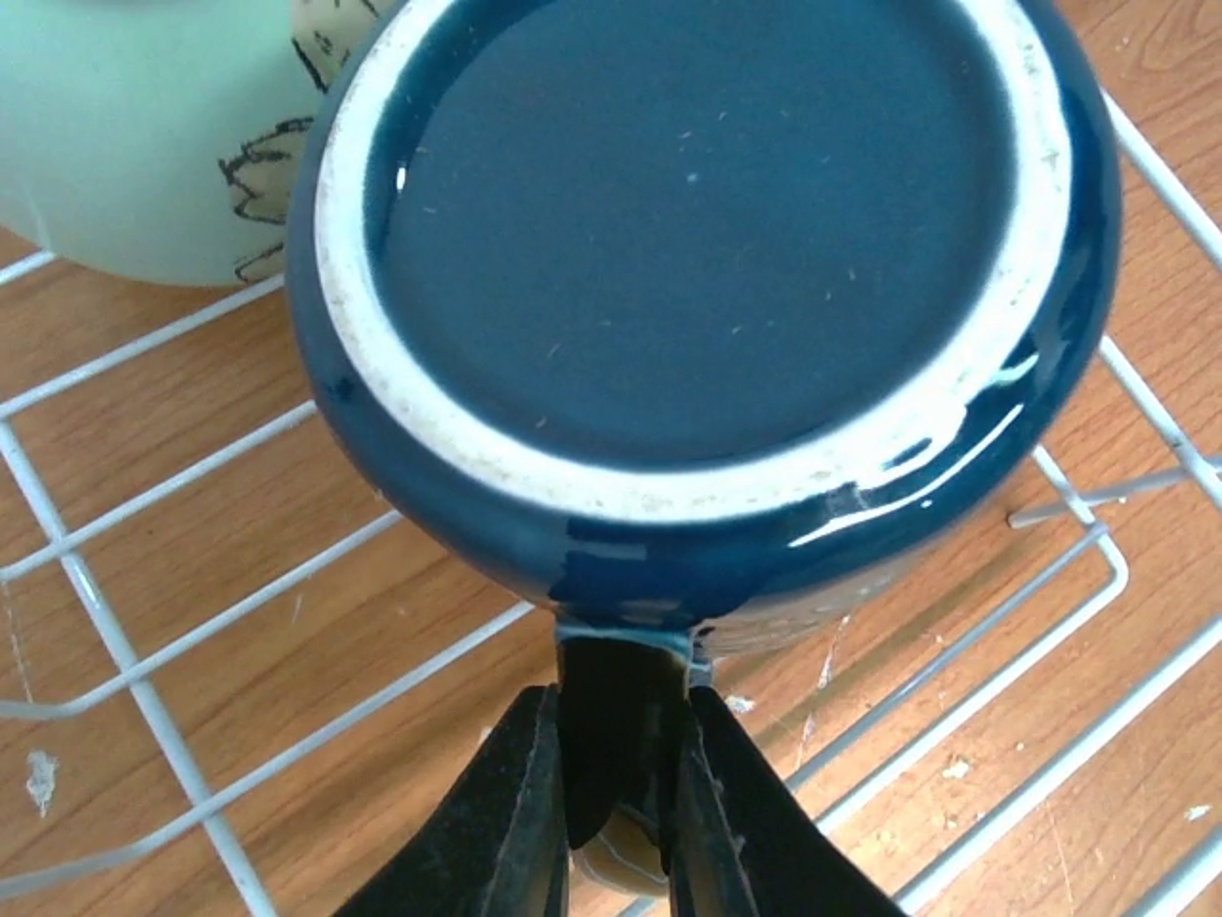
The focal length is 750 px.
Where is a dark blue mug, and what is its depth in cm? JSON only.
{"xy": [709, 249], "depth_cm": 7.6}
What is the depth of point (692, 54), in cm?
8.2
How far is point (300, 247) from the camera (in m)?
0.079
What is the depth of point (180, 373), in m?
0.181
